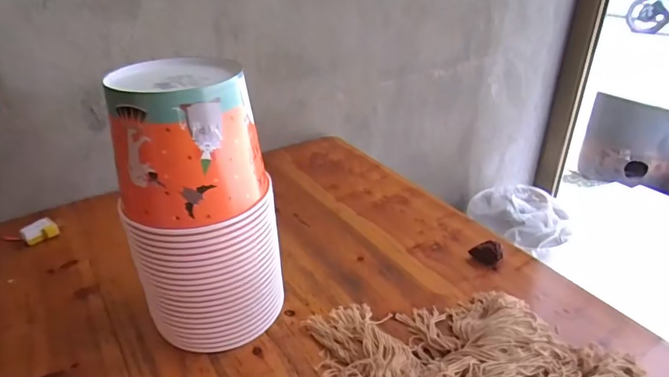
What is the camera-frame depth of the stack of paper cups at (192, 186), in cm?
50.4
